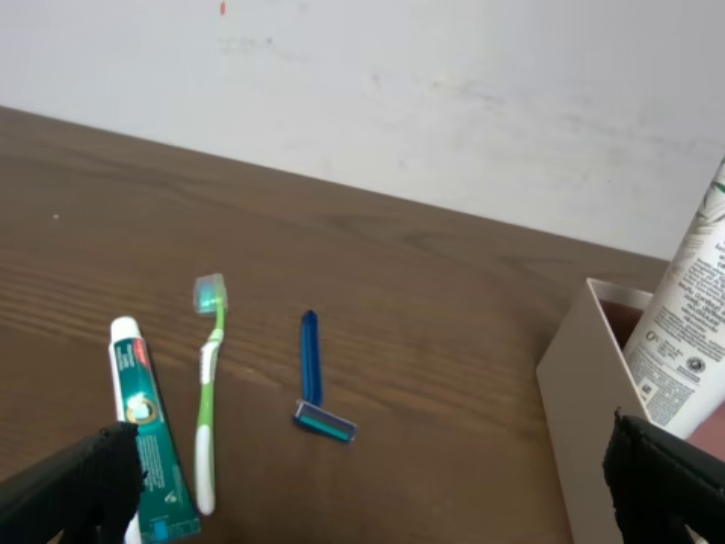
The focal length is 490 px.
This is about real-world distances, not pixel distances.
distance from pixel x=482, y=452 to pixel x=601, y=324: 11 cm
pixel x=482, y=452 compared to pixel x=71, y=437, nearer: pixel x=71, y=437
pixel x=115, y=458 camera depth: 9 cm
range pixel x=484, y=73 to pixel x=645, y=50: 17 cm
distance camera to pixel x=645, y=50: 51 cm
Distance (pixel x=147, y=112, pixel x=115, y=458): 59 cm
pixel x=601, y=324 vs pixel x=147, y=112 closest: pixel x=601, y=324
